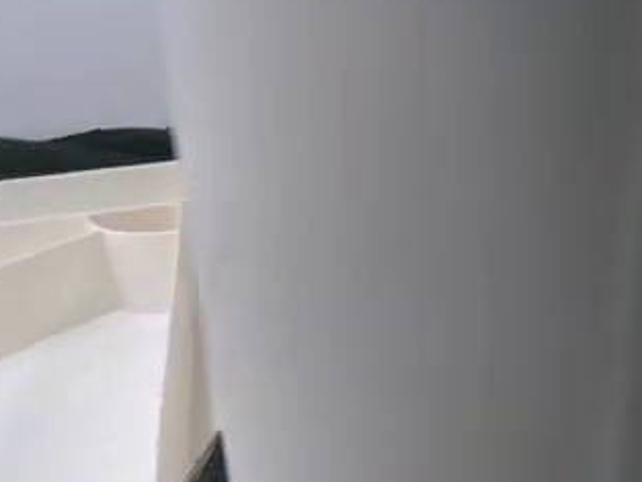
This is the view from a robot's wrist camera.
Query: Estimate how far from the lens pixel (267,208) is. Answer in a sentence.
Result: I'd say 55 mm.
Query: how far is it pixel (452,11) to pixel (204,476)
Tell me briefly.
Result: Around 46 mm.
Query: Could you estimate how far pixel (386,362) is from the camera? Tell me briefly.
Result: About 53 mm.
